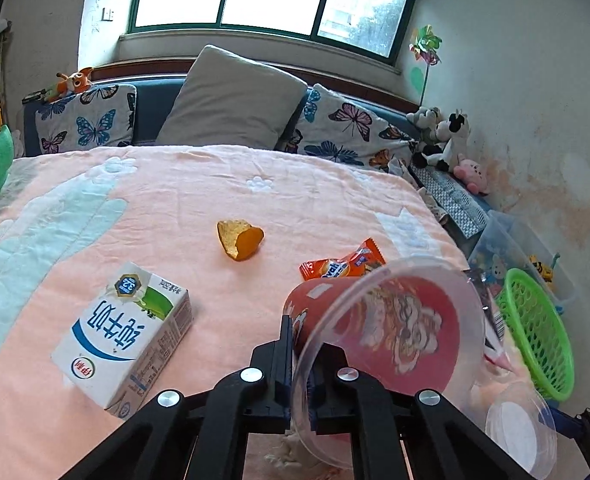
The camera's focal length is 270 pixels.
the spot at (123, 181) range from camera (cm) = 33.7
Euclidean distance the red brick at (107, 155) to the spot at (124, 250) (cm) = not in the image
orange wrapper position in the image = (342, 265)
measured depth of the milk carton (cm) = 14.0
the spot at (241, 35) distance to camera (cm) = 133.1
